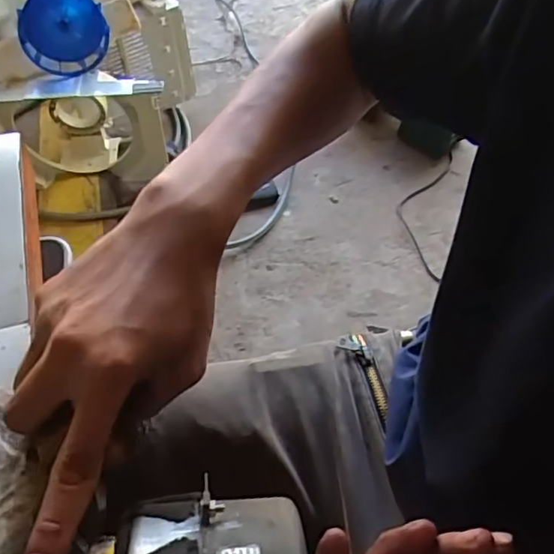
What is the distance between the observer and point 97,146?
141.6cm

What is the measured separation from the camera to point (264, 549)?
0.266m

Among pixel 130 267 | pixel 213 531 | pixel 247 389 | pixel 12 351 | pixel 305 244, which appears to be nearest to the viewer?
pixel 213 531

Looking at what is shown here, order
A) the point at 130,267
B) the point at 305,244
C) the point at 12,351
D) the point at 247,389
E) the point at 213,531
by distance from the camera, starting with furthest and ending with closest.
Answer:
the point at 305,244
the point at 247,389
the point at 12,351
the point at 130,267
the point at 213,531

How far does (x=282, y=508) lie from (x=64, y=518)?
0.103 m

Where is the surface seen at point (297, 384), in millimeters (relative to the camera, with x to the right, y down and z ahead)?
(19, 96, 526)

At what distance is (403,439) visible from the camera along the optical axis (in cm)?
48.0

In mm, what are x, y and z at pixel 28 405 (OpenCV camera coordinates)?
(-131, 67, 303)

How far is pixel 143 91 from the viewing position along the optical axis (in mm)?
1174

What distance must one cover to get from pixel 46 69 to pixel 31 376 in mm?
1044

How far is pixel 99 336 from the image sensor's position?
0.288 metres

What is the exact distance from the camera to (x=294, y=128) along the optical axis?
392 millimetres

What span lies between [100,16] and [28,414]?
107.7 cm

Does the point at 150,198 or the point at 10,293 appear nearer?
the point at 150,198

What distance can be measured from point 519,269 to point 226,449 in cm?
28.8

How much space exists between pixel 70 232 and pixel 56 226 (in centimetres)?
3.4

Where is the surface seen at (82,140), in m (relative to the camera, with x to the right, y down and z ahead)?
(-0.488, -0.343, 1.398)

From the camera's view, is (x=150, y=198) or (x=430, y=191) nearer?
(x=150, y=198)

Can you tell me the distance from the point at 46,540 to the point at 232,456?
232 mm

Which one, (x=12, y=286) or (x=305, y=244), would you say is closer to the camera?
(x=12, y=286)

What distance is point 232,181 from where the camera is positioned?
1.131 ft

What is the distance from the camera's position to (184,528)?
27.3 centimetres

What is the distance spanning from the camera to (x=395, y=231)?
1.411 meters
